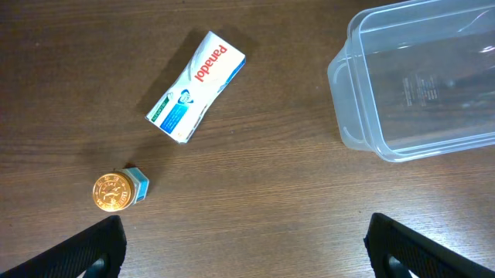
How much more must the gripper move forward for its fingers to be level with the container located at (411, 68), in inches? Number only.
9.7
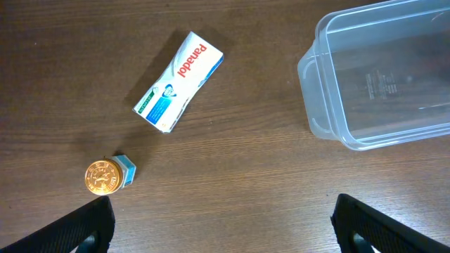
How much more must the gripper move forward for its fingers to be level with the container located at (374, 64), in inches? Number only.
9.8
